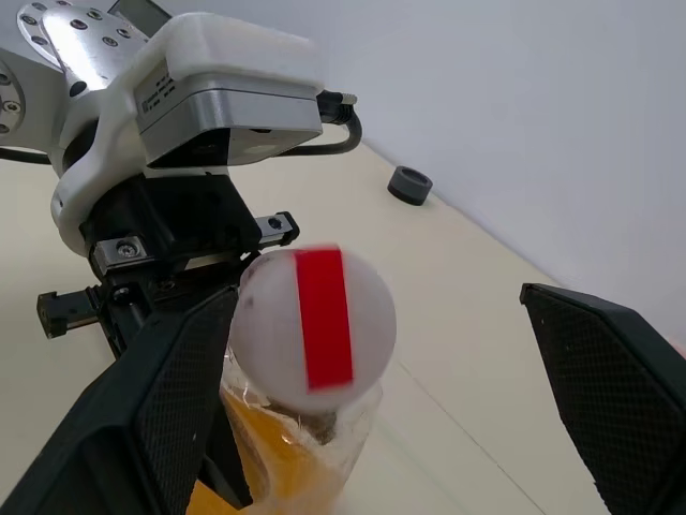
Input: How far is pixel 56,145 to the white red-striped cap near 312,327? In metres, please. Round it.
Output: 0.14 m
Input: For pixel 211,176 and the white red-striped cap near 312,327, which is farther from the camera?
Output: Pixel 211,176
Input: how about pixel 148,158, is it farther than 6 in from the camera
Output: Nope
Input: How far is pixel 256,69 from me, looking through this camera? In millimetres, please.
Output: 97 mm
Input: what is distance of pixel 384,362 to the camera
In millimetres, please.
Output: 119 mm
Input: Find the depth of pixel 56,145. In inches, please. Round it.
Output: 7 in
